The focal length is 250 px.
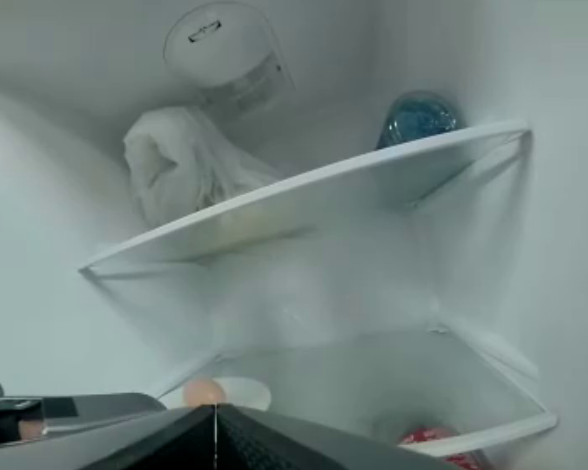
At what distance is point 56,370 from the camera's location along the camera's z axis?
142 millimetres

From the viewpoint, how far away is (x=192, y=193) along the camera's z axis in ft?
1.10

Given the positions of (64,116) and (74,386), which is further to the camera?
(64,116)

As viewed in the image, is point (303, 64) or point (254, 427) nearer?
point (254, 427)

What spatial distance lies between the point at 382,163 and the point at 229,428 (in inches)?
6.64

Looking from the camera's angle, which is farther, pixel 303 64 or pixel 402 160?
pixel 303 64

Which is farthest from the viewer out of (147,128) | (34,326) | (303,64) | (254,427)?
(303,64)

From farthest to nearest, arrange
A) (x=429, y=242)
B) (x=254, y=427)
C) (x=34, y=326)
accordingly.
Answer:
(x=429, y=242) → (x=34, y=326) → (x=254, y=427)

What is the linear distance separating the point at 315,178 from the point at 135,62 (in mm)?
249

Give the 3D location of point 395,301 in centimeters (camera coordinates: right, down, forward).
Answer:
(17.3, 10.4, 42.4)

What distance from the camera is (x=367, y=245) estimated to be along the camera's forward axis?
17.24 inches

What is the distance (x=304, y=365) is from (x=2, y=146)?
51.7cm

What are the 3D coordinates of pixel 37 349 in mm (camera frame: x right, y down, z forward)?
(-221, 94, 133)

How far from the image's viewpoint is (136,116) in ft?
0.99

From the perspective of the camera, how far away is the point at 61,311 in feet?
0.56

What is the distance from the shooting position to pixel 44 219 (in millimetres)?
182

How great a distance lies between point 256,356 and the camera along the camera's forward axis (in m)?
0.44

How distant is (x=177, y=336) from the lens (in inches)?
13.35

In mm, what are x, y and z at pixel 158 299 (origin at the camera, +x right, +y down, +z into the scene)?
(-194, 91, 324)

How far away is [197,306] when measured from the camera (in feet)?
1.38

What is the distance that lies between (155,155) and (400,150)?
0.27m

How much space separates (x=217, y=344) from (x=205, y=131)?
378 millimetres

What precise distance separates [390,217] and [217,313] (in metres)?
0.36
